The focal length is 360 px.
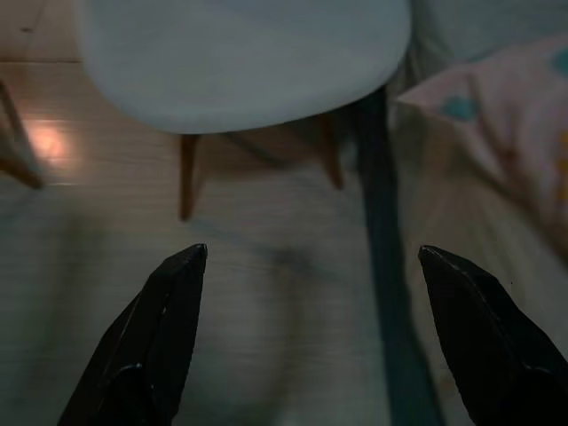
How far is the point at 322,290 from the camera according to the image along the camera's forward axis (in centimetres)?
77.6

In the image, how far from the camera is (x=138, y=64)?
0.439 m

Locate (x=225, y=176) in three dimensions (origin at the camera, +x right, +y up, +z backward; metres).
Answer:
(-0.140, 0.081, -0.862)

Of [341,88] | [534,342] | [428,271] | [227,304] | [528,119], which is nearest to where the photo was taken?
[534,342]

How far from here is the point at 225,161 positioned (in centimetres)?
87.7

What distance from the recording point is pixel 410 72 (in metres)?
0.476

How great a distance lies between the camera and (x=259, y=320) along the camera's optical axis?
2.493ft

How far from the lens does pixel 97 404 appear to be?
0.061 metres

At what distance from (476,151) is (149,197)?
2.359 ft

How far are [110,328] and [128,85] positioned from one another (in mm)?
421

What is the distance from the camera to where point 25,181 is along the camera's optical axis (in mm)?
832

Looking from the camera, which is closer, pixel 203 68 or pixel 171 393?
pixel 171 393

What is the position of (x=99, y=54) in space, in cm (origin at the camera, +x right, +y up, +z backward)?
(-22.5, 19.0, -43.8)

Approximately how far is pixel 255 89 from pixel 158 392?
0.391 metres

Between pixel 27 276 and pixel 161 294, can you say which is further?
pixel 27 276

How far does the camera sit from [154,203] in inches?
32.82

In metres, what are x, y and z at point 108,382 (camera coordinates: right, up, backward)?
(-0.031, -0.030, -0.063)

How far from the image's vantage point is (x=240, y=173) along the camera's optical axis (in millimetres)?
864

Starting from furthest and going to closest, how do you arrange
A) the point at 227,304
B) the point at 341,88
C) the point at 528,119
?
the point at 227,304 > the point at 341,88 > the point at 528,119

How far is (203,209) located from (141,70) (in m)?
0.428

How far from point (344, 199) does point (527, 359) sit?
2.567 feet

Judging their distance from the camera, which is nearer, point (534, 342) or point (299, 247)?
point (534, 342)

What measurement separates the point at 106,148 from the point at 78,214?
0.175 metres
